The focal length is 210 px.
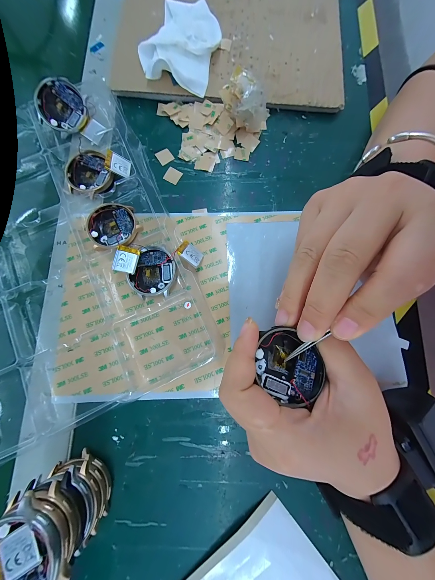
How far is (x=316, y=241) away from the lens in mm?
118

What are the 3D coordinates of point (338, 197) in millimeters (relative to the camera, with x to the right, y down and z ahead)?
(69, -53, 120)

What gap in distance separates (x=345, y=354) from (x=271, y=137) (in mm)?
229

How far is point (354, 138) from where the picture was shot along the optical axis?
0.23m

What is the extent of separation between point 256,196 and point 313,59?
0.566 feet

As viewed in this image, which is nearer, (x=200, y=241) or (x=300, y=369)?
(x=300, y=369)

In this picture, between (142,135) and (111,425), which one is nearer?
(111,425)

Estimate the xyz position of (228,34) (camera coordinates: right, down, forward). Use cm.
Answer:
(1.2, -29.0, 23.8)

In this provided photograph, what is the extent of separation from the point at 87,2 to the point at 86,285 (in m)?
0.36

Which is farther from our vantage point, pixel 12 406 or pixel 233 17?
pixel 233 17

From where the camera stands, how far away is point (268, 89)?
8.71 inches

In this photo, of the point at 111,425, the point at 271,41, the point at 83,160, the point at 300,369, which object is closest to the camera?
the point at 300,369

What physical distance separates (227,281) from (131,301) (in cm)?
8.9

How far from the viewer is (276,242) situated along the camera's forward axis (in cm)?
20.3

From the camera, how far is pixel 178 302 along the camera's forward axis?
7.53 inches

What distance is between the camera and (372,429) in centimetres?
10.9

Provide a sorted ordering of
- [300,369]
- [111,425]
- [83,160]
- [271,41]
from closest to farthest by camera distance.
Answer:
[300,369], [111,425], [83,160], [271,41]

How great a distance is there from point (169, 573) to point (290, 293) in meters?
0.22

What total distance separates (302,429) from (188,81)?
1.009 feet

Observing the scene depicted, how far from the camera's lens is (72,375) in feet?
0.58

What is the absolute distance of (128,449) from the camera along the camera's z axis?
0.557ft

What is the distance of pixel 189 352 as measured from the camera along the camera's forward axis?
0.601 feet

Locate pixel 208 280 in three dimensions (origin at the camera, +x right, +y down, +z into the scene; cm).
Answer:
(-0.8, -0.9, 19.6)
